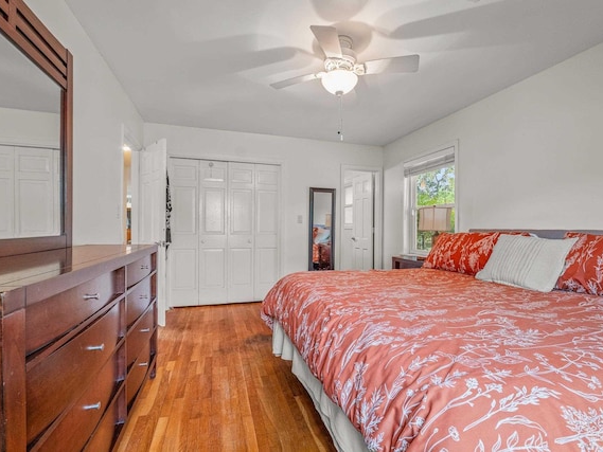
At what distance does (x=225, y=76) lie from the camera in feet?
8.79

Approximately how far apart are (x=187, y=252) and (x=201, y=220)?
470 millimetres

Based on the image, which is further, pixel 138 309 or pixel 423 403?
pixel 138 309

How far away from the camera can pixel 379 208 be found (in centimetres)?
480

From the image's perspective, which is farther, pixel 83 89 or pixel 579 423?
pixel 83 89

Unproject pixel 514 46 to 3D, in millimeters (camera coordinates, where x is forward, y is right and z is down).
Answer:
(2173, 1531, -1296)

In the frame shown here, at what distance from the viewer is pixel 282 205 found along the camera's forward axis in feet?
14.4

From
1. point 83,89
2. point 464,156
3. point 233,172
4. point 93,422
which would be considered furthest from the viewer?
point 233,172

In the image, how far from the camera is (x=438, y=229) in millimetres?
3517

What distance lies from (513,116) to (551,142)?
0.44 meters

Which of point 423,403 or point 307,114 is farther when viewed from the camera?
point 307,114

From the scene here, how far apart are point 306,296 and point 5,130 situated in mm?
1570

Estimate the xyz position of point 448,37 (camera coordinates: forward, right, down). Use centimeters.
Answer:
(208, 101, -130)

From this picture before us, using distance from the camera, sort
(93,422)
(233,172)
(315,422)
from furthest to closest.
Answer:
(233,172) → (315,422) → (93,422)

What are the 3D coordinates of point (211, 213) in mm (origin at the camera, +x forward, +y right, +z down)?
(4185, -1247, -178)

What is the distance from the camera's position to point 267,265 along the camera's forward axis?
442cm

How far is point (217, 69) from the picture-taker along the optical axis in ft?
8.36

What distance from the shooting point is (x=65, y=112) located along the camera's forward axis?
169 centimetres

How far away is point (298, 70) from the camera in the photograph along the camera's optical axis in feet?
8.37

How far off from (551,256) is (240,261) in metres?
3.45

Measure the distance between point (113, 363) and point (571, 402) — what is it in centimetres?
157

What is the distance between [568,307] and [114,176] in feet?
10.5

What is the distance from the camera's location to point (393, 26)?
77.2 inches
